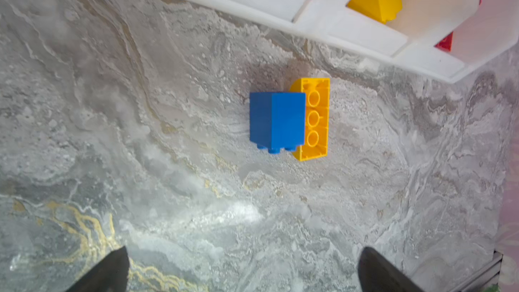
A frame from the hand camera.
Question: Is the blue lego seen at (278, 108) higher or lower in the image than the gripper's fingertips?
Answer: higher

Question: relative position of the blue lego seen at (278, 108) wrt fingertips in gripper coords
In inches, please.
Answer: 1.0 to the right, then 0.8 up, then 3.8 forward

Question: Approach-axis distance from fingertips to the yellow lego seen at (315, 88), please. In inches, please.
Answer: 5.3

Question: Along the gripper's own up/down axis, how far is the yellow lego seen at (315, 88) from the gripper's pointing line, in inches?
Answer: 0.8 up

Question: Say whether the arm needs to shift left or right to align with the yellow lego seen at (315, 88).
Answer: right

